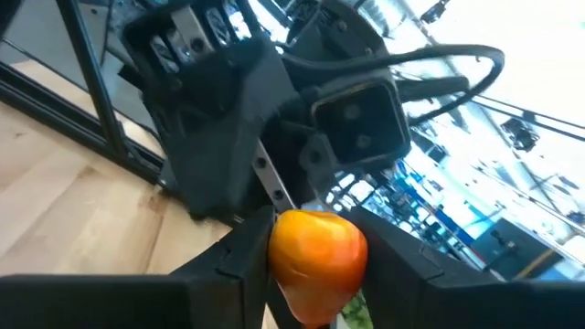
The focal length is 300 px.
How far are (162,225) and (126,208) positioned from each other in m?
0.060

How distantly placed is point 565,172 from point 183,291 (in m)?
4.858

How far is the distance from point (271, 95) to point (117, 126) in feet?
1.513

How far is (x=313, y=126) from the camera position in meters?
0.166

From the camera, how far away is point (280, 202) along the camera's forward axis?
0.528 feet

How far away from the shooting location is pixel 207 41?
0.434 feet

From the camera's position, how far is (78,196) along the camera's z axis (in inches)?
16.08

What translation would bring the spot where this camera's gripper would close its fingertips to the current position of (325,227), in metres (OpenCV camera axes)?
(0.000, 0.000, -0.020)

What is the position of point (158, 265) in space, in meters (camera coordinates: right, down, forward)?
(-0.186, 0.139, 0.417)

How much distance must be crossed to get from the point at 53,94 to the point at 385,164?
0.588m

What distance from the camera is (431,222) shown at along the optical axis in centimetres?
433.8

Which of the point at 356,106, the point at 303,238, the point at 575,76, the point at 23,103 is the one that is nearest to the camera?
the point at 303,238

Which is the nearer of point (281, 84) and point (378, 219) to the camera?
point (378, 219)

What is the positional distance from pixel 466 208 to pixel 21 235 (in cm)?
476.2

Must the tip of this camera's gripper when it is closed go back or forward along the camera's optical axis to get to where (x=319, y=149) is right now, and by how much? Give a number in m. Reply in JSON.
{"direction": "forward", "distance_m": 0.059}

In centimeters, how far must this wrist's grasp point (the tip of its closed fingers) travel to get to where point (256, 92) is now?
6.2

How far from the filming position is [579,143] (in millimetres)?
3256

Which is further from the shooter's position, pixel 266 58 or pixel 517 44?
pixel 517 44

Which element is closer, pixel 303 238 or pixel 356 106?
pixel 303 238

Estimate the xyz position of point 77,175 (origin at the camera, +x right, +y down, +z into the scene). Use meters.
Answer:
(-0.316, 0.013, 0.436)

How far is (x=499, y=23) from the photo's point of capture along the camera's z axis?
3.452 metres

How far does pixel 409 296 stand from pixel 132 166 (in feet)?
1.837

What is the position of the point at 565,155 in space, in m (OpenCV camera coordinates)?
(3.279, -0.134, 3.502)

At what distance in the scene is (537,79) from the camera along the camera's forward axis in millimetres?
3374

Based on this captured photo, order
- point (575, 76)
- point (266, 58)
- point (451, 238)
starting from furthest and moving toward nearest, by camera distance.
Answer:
point (451, 238) > point (575, 76) > point (266, 58)

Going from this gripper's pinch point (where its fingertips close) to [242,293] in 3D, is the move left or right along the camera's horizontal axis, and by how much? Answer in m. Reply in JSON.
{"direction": "left", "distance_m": 0.021}

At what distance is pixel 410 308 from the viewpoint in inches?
2.55
